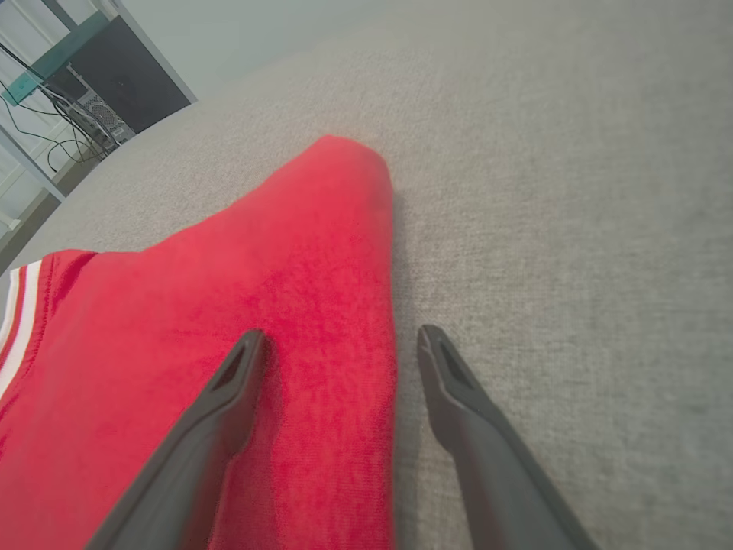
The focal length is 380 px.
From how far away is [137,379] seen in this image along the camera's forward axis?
0.124m

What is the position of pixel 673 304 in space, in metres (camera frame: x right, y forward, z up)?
(0.065, 0.084, -0.006)

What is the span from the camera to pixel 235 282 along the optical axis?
128 mm

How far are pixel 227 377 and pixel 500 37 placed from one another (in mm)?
184

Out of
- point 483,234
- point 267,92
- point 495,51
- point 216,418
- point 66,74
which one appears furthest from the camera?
point 66,74

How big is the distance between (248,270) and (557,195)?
0.098m

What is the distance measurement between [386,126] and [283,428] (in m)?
0.138

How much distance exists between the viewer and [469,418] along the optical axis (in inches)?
2.94

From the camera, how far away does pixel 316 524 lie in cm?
8.0

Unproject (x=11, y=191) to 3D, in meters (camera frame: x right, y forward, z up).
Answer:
(-1.295, 1.272, 0.311)

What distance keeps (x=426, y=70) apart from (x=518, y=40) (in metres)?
0.041

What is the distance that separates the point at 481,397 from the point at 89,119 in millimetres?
1311

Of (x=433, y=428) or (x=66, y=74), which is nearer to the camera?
(x=433, y=428)

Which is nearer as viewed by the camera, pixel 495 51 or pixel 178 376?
pixel 178 376

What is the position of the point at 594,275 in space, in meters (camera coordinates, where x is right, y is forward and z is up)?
(0.055, 0.095, 0.000)

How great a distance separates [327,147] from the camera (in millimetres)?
146

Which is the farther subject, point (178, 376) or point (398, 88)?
point (398, 88)

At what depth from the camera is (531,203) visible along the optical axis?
11.5 centimetres

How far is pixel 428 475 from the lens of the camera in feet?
0.281

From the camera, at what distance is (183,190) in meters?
0.248

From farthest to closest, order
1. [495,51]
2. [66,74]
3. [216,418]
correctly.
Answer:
[66,74] → [495,51] → [216,418]

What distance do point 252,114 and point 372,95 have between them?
0.113 metres

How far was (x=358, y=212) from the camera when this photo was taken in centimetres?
12.2
